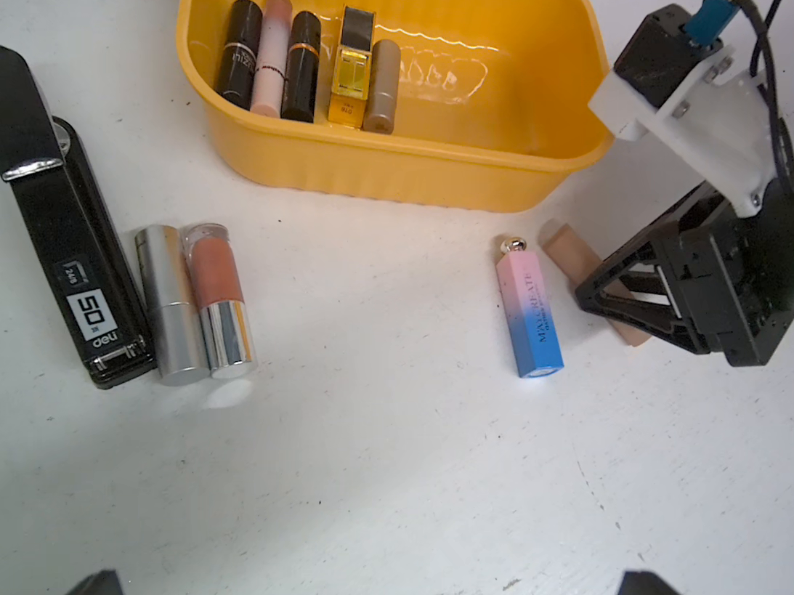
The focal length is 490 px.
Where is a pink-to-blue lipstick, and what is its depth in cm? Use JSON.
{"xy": [528, 302], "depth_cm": 28.4}
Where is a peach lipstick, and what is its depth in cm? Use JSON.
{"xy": [567, 251], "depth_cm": 31.2}
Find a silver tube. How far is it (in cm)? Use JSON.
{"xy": [169, 307], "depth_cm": 23.7}
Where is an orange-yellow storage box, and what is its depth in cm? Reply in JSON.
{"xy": [399, 181], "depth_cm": 28.1}
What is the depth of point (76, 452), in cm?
22.4
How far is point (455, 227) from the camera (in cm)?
31.4
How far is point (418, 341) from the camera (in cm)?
28.0
